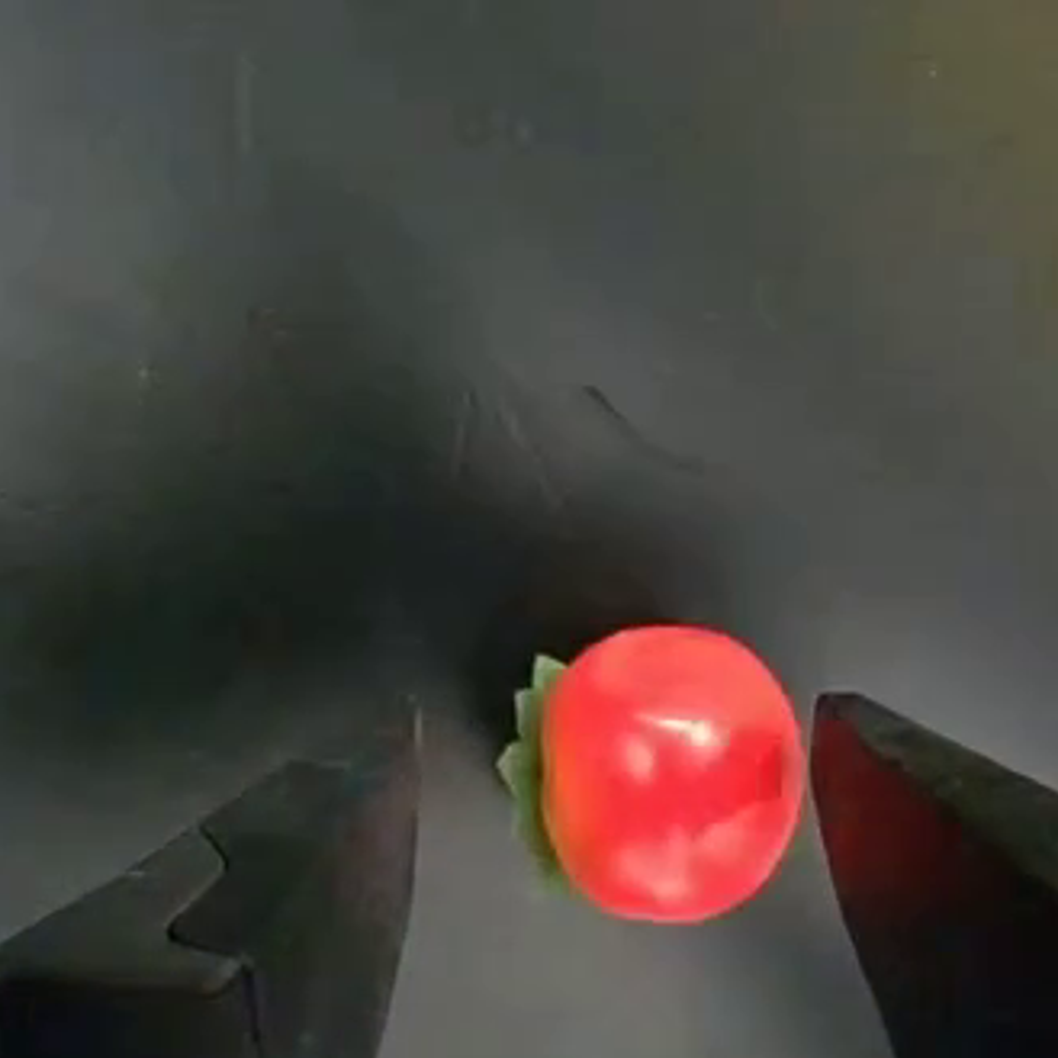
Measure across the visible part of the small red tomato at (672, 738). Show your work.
Actual size ≈ 3.1 cm
Edge pixels: (672, 628), (672, 921)
Apparent size = 921 − 628 = 293 px
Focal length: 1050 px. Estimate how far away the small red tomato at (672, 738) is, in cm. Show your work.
Depth = focal length × actual size / apparent size = 1050 × 3.1 / 293 = 11.1 cm
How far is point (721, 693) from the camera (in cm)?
11.1
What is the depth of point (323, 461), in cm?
12.3
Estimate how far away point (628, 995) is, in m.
0.14
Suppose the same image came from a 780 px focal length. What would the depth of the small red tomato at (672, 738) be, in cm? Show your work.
Depth = focal length × actual size / apparent size = 780 × 3.1 / 293 = 8.3 cm
